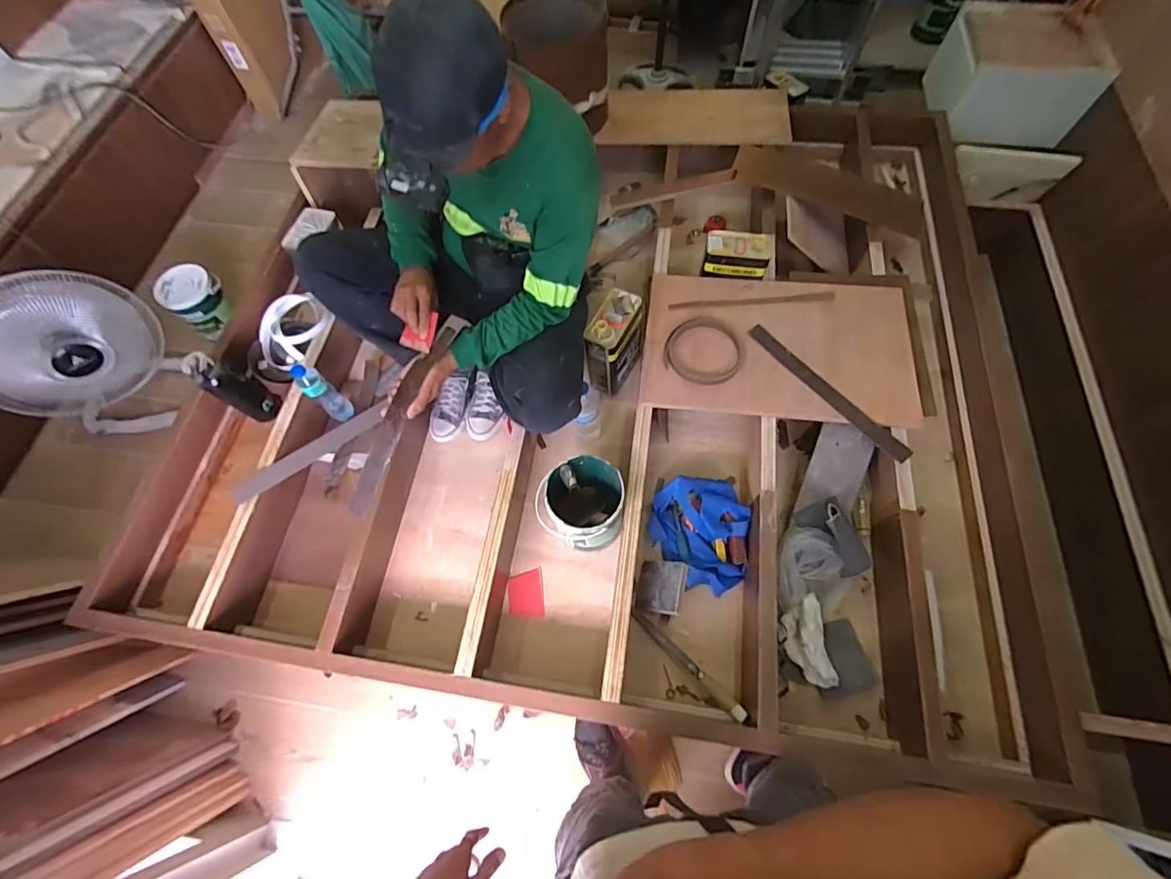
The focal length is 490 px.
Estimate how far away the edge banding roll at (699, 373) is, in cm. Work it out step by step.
Edges: (662, 352), (743, 352)
Actual size ≈ 20.0 cm
Size in the image = 743 − 662 = 81 px
Distance from the camera = focal length × actual size / size in the image = 490 × 20.0 / 81 = 121.0 cm
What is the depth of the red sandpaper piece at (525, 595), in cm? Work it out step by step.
Edges: (529, 569), (529, 617)
Actual size ≈ 11.5 cm
Size in the image = 617 − 569 = 48 px
Distance from the camera = focal length × actual size / size in the image = 490 × 11.5 / 48 = 117.4 cm
